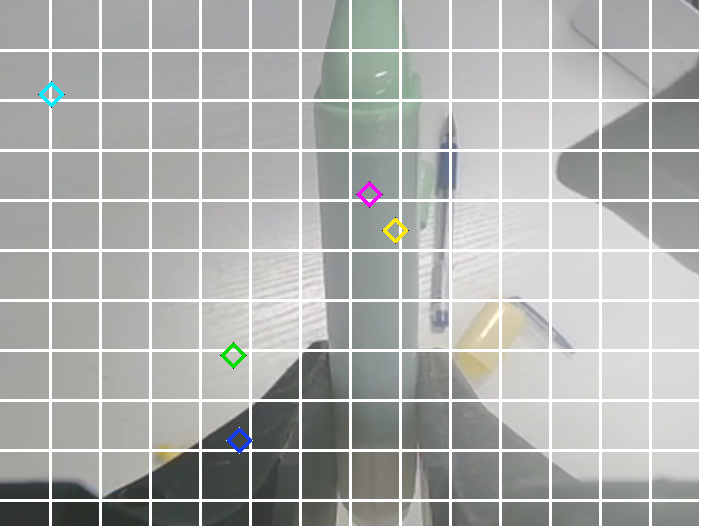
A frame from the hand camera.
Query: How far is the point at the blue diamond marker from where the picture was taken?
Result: It's about 95 millimeters away.
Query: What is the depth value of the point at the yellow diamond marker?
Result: About 101 millimeters from the camera.
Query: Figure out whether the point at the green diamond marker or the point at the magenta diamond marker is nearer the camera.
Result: Going with the point at the magenta diamond marker.
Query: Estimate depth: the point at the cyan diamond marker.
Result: Estimated at 410 millimeters.
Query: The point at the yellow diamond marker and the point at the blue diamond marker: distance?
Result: That's roughly 35 millimeters.
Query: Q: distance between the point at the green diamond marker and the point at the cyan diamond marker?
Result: Somewhere around 175 millimeters.
